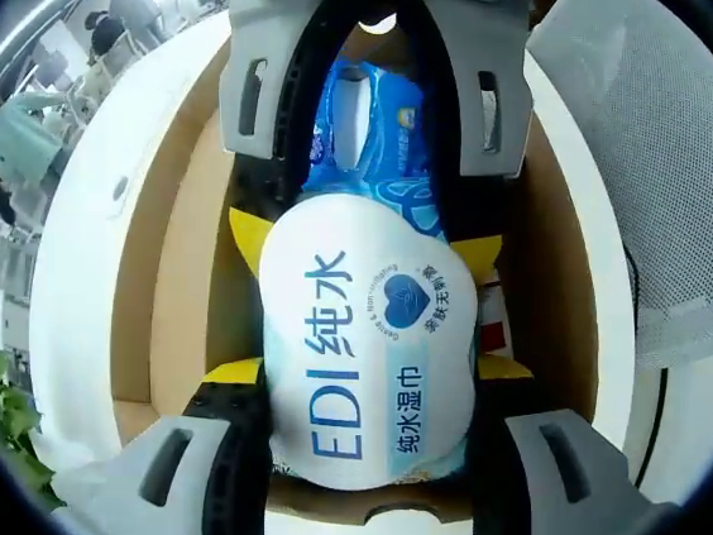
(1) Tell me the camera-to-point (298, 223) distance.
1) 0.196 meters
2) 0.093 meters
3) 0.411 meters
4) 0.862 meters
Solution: 2) 0.093 meters
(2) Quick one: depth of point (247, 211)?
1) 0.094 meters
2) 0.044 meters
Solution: 1) 0.094 meters
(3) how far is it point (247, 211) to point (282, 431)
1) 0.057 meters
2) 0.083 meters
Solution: 2) 0.083 meters
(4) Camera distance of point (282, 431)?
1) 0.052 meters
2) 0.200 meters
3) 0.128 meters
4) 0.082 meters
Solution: 4) 0.082 meters
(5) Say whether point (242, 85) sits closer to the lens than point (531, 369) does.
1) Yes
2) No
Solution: 1) Yes
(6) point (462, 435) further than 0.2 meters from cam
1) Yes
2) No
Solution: 2) No
